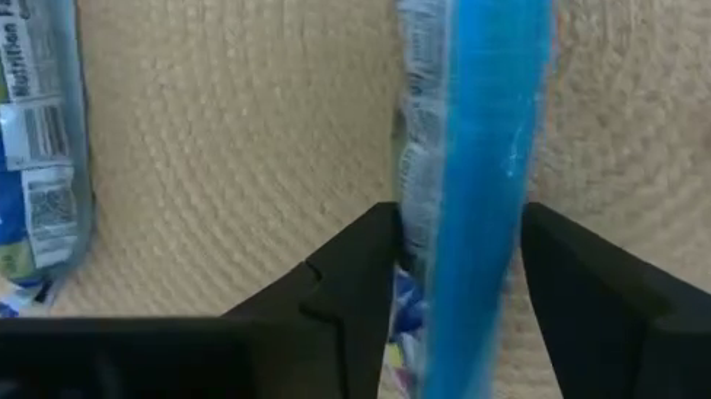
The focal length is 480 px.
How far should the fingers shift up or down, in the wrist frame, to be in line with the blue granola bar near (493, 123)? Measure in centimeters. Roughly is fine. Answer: 3 cm up relative to the gripper axis.
